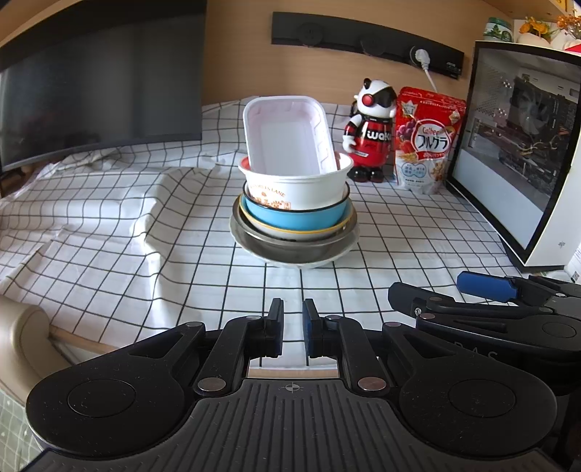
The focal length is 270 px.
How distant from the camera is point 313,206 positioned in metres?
0.312

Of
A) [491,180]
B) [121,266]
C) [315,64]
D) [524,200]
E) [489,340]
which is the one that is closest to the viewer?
[489,340]

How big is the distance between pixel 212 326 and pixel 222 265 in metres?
0.102

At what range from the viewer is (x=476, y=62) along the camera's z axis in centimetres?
44.3

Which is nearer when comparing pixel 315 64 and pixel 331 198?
pixel 331 198

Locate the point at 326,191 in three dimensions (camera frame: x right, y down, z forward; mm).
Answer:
(41, -54, 308)

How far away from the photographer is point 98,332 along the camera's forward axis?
0.832ft

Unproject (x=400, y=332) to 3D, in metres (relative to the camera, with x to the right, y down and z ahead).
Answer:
(0.038, 0.032, 0.086)

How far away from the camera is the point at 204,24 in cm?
40.4

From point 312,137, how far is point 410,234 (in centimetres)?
24.7

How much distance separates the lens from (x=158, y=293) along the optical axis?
305 millimetres

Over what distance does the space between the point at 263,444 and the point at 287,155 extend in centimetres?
37.6

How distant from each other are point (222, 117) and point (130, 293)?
18.42 inches

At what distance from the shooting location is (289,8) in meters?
0.465

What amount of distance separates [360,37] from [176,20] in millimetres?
416

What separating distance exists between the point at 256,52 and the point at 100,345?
0.651 m

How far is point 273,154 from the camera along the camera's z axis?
37.6 cm

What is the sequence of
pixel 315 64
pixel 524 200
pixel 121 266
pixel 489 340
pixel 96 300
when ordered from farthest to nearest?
pixel 315 64
pixel 524 200
pixel 121 266
pixel 96 300
pixel 489 340

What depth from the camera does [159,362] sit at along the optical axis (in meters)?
0.065

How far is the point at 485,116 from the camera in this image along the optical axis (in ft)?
1.628

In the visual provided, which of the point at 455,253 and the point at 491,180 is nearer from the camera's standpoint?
the point at 455,253

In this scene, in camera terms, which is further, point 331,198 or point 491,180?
point 491,180

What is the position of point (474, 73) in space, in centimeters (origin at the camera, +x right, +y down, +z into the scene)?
(45.4, -40.9, 46.3)
